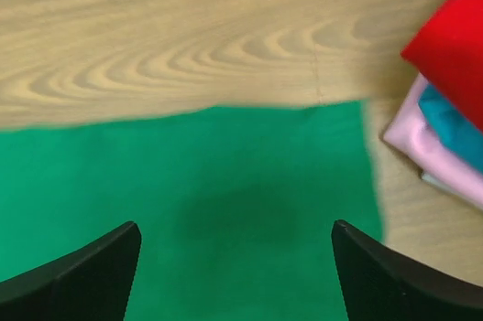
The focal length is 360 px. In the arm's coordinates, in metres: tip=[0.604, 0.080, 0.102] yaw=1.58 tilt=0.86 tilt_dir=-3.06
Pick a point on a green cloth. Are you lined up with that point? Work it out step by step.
Green cloth: at (234, 193)
Going straight down, the gripper lands at: (247, 212)
Offset right in the image ≈ -0.008 m
Offset up in the image ≈ 0.012 m
Image right, in the arm's axes = (cos(yaw), sin(yaw)) = (cos(1.58), sin(1.58)) = (-0.009, 1.000)
Image up, in the arm's axes = (-sin(yaw), cos(yaw)) = (-1.000, -0.009)
Move = offset right * image right + offset up * image up = -0.008 * (-0.009, 1.000) + 0.012 * (-1.000, -0.009) = (-0.012, -0.008) m
Target = tip + move = (0.604, 0.080) + (-0.012, -0.008) = (0.592, 0.072) m
Distance to move = sqrt((-0.012)^2 + (-0.008)^2) = 0.014 m
Lined up (within 0.02 m)? 0.014 < 0.02, so yes
